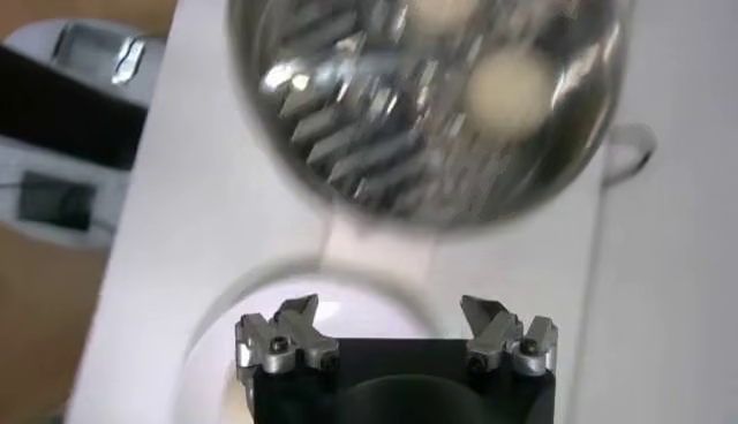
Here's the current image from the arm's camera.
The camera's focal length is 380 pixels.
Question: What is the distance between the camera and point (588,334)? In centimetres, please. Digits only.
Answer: 49.2

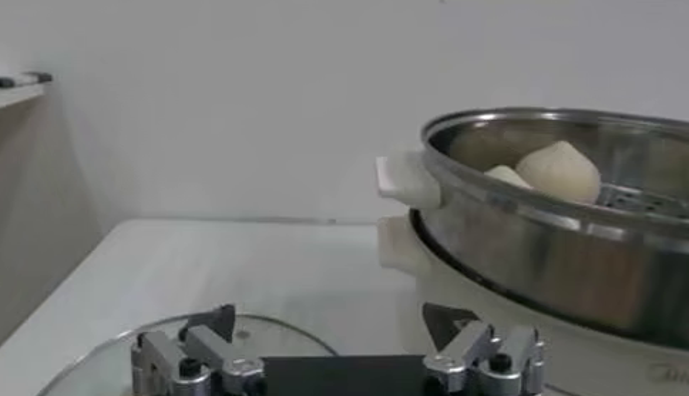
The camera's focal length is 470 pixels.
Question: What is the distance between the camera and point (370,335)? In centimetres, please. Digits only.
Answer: 48.8

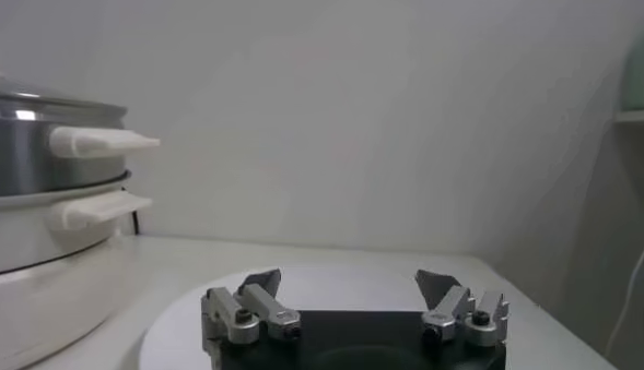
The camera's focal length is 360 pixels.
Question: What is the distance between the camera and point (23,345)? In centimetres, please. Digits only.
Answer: 28.5

